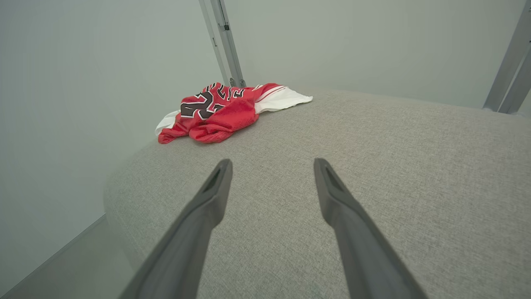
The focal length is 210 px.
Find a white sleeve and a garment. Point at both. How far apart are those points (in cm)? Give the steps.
White sleeve: at (166, 123), depth ≈ 46.9 cm
Garment: at (218, 111), depth ≈ 37.0 cm
Offset across the image ≈ 14.2 cm
Depth offset = 46.9 - 37.0 = 9.9 cm
Straight-line distance = sqrt(offset across the image^2 + depth offset^2) = sqrt(14.2^2 + 9.9^2) = 17.3 cm
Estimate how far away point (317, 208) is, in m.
0.23
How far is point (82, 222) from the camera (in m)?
0.65
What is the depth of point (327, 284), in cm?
17.1
